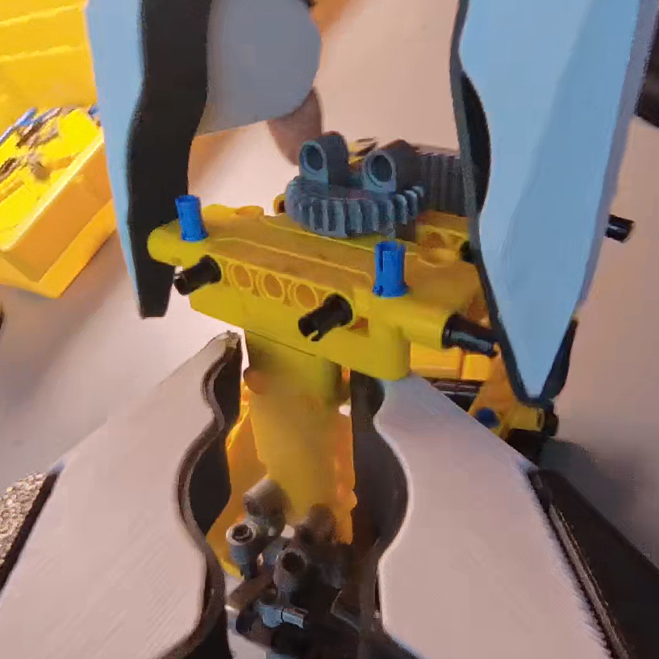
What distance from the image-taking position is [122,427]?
0.10 metres

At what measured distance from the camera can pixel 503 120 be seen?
9.2cm

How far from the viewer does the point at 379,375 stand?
0.389 ft

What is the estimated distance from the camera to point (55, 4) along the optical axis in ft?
1.68

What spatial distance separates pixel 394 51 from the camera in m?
0.43

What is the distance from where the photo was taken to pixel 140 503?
86 millimetres

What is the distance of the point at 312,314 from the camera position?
112 millimetres

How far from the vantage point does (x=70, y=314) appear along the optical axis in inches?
15.49
